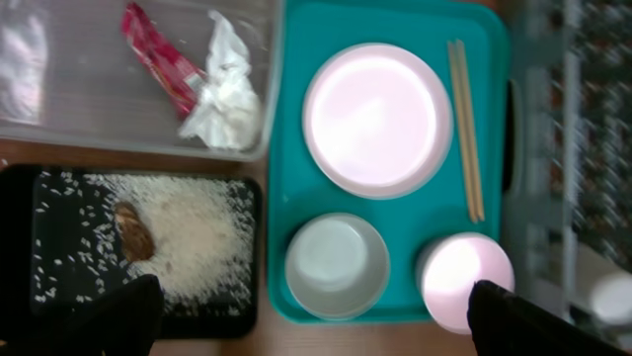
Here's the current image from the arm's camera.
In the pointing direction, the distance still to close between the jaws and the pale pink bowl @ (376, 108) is 33 cm.
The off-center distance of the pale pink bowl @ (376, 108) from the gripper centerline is 8 cm to the right.
